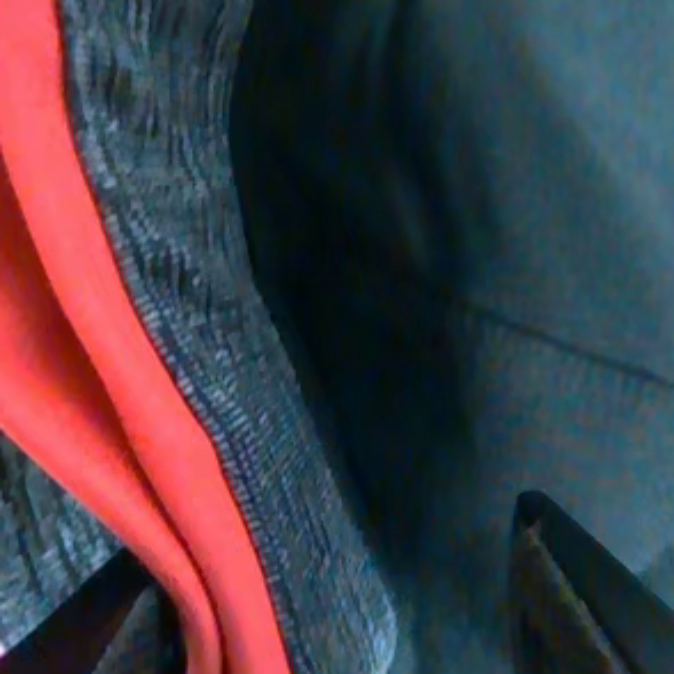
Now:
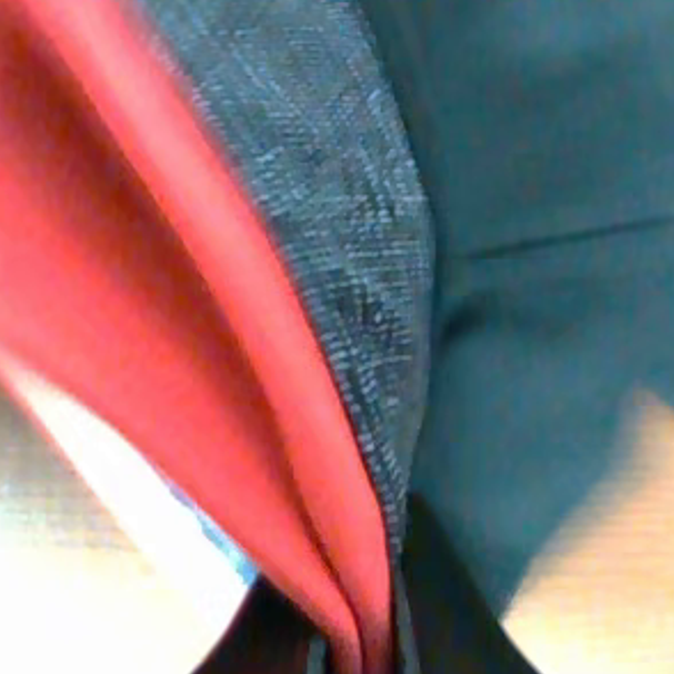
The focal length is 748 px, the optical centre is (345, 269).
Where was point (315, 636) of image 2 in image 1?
on the gripper
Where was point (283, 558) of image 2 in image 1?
on the gripper
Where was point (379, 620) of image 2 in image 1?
on the gripper
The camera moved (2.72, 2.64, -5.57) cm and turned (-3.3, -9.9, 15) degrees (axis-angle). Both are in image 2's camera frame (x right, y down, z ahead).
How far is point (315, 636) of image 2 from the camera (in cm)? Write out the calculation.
Same point in image 1: it moves with the camera, so can't triangulate
Depth ≈ 6.2 cm
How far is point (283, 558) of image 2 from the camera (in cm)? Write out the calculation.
Same point in image 1: it moves with the camera, so can't triangulate
Depth ≈ 7.4 cm
